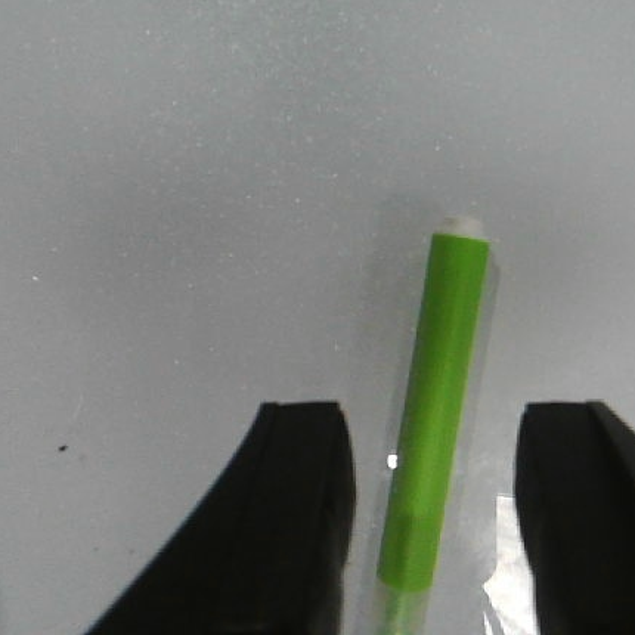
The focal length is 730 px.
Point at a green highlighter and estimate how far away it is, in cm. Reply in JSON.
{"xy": [458, 257], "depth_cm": 18.8}
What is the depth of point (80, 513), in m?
0.205
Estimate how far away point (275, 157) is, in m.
0.207
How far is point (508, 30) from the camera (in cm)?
20.7
